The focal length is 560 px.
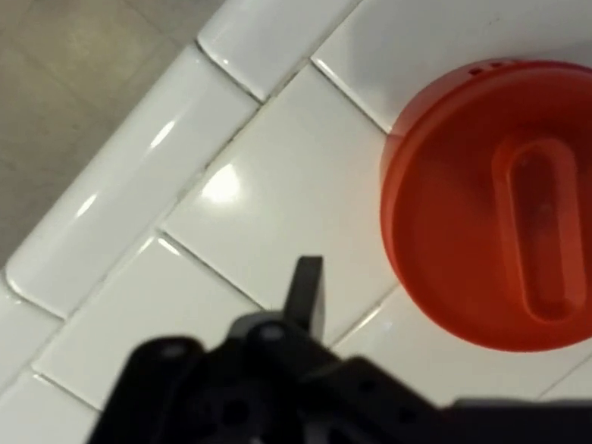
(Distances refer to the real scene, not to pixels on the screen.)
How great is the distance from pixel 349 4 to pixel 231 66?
0.194 feet

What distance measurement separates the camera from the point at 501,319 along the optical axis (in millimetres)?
222

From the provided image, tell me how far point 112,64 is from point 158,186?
1.065m

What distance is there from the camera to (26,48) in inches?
48.90

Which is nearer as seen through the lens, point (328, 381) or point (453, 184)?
point (328, 381)

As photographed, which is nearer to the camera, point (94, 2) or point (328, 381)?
point (328, 381)

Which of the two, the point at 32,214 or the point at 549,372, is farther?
the point at 32,214

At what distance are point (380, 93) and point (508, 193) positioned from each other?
8.5 centimetres

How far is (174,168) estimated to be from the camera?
0.274 meters

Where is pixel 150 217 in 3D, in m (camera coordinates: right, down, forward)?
(-0.070, -0.002, 0.284)

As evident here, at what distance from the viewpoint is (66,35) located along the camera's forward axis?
1.227 meters

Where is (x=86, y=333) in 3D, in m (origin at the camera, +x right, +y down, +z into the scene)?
(-0.109, 0.058, 0.312)

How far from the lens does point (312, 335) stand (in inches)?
4.96

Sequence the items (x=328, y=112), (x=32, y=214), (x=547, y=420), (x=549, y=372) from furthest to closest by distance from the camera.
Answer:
1. (x=32, y=214)
2. (x=549, y=372)
3. (x=328, y=112)
4. (x=547, y=420)

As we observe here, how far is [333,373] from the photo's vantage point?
95 millimetres

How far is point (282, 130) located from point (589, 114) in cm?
13.4

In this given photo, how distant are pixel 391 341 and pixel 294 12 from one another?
17.4cm

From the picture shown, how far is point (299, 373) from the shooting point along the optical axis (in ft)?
0.325

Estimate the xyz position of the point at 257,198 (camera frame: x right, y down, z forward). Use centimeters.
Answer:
(-1.8, -1.1, 27.6)

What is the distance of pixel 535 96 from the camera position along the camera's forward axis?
0.621 ft

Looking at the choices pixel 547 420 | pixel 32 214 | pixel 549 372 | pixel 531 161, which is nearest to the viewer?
pixel 547 420

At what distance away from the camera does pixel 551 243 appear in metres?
0.198

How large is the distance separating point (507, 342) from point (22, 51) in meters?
1.278
